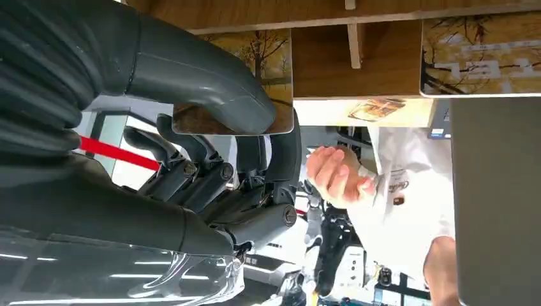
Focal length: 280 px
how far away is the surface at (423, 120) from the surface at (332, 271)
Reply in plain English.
Straight-line distance, the surface at (332, 271) to the surface at (423, 120): 5.2 ft.
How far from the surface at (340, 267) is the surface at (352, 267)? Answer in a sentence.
The direct distance between the surface at (352, 267) and the surface at (340, 267) works out to 0.3 ft.
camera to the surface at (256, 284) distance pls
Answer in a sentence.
The estimated depth of the surface at (256, 284) from the camera is 22.4 ft.
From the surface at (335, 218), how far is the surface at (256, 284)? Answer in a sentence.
From the surface at (335, 218) to the surface at (256, 284) it is 18.5 ft.
